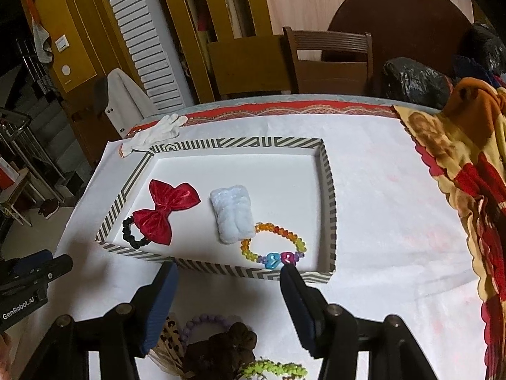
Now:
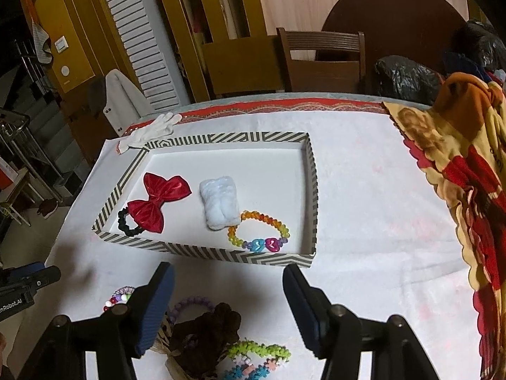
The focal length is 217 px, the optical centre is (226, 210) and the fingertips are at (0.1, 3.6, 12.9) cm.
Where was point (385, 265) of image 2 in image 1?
[401, 279]
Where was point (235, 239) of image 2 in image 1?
[249, 253]
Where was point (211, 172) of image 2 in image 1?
[220, 179]
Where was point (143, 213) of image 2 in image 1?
[150, 224]
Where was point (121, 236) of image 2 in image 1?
[126, 249]
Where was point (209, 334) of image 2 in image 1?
[225, 355]
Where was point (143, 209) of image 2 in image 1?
[150, 219]
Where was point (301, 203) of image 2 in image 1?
[317, 215]
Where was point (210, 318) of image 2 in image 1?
[226, 339]
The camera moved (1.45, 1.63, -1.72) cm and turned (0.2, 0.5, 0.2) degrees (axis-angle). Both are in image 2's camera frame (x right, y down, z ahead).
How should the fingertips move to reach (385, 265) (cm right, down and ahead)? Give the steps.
Same point in image 1: (401, 279)
Lens distortion: too large to triangulate
Depth ≈ 21.1 cm
Right of the camera ≈ 19.8 cm
Down from the camera ≈ 6.8 cm
Offset = (right, down, depth) - fingertips = (19.8, 6.8, 21.1) - (0.1, 3.6, 12.9) = (19.7, 3.2, 8.2) cm
Would the fingertips close on that exact spot? no
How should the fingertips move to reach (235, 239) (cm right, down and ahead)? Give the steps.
Same point in image 1: (249, 253)
Lens distortion: small
Without the rotation = (249, 253) rotated by (-0.2, -0.5, -0.2) degrees = (247, 254)
Parallax in y = 254 - 239 = 15 px
Pixels from centre = 254 - 210 = 44 px
Depth = (focal length * move down - pixels from centre * move ahead) / parallax = (217 * 1.63 - 44 * (-1.72)) / 15 = (353.71 - (-75.68)) / 15 = 429.39 / 15 = 28.6 cm
Right of the camera = (x - centre x) * depth / focal length = (235 - 226) * 28.6 / 217 = 1.2 cm
Down from the camera = (y - centre y) * depth / focal length = (239 - 210) * 28.6 / 217 = 3.8 cm
Offset = (right, down, depth) - fingertips = (1.2, 3.8, 28.6) - (0.1, 3.6, 12.9) = (1.1, 0.2, 15.7) cm
Would the fingertips close on that exact spot? no
